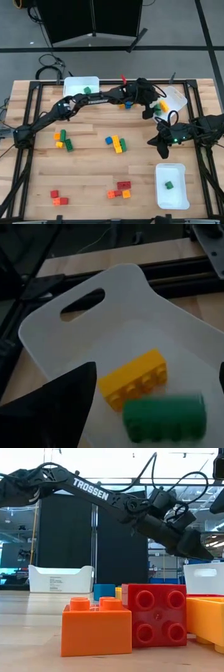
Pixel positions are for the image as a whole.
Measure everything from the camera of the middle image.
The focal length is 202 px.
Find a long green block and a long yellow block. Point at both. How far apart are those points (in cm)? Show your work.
Long green block: at (164, 418), depth: about 14.1 cm
Long yellow block: at (132, 379), depth: about 17.4 cm
Difference across the image: about 3.2 cm
Depth difference = 17.4 - 14.1 = 3.3 cm
Total distance = sqrt(difference across the image^2 + depth difference^2) = sqrt(3.2^2 + 3.3^2) = 4.6 cm
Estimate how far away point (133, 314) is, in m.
0.252
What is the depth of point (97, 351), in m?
0.242
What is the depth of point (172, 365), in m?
0.214
